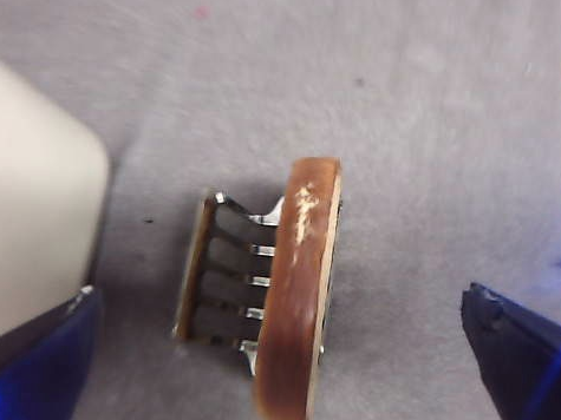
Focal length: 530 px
Query: Which side should the gripper move toward to decrease its distance from the rack seen at (219, 277)? Return JSON.
Result: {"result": "left"}
Query: does moving the slice seen at (299, 290) to the rack seen at (219, 277) mean bringing it closer to the camera or farther from the camera? Return JSON.
Result: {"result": "farther"}
Query: Is the slice seen at (299, 290) positioned within 1 centimeter of the gripper's forward line of sight? Return JSON.
Result: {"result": false}
